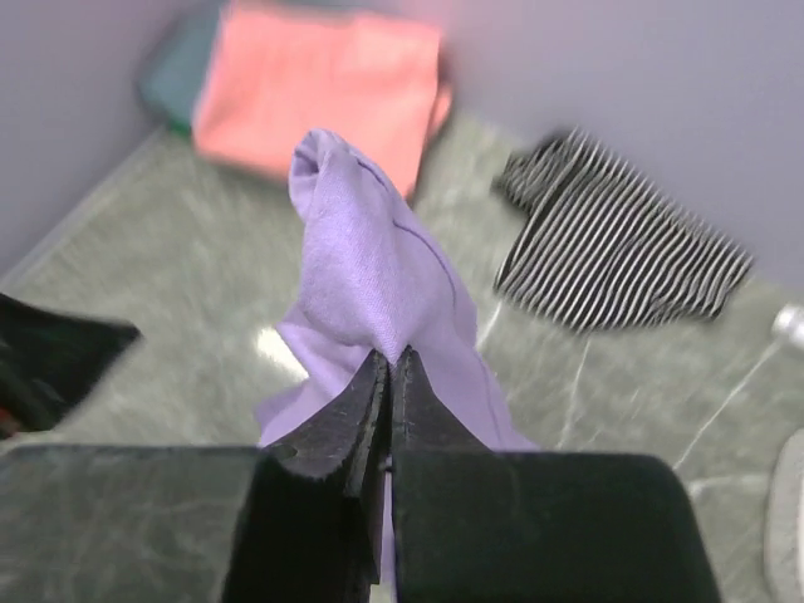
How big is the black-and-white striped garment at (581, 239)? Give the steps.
Real size ≈ 27.3 cm
Endpoints: (497, 180), (691, 317)
Size in pixels = √((691 − 497)² + (317 − 180)²) = 237 px
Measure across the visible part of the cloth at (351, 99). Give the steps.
Real size ≈ 27.7 cm
Endpoints: (207, 81), (448, 112)
Size in pixels = √((448 − 207)² + (112 − 81)²) = 243 px
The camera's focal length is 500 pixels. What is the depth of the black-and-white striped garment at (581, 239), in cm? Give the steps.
Depth = focal length × real size / size in pixels = 500 × 27.3 / 237 = 57.6 cm
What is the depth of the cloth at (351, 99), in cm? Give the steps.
Depth = focal length × real size / size in pixels = 500 × 27.7 / 243 = 57.0 cm
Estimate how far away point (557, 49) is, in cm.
51.0
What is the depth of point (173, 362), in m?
0.53
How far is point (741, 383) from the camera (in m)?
0.54
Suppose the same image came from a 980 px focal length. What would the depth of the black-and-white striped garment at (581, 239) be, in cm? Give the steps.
Depth = focal length × real size / size in pixels = 980 × 27.3 / 237 = 112.9 cm
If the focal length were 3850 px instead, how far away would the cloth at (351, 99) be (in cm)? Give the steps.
Depth = focal length × real size / size in pixels = 3850 × 27.7 / 243 = 438.9 cm
